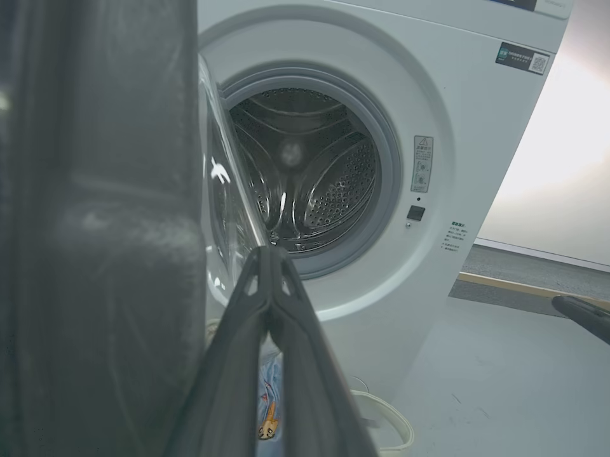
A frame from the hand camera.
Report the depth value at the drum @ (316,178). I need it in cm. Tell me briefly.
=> It's about 72.9 cm away.
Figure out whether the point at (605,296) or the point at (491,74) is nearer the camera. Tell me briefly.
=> Pretty sure it's the point at (491,74).
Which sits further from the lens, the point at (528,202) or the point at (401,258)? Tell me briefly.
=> I think the point at (528,202).
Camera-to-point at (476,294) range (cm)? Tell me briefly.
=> Looks like 120.1 cm.
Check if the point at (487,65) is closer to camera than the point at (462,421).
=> Yes.
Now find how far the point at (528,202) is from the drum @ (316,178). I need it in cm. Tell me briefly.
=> It comes to 99.1 cm.
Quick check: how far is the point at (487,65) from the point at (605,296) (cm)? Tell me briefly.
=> It's about 122.0 cm.
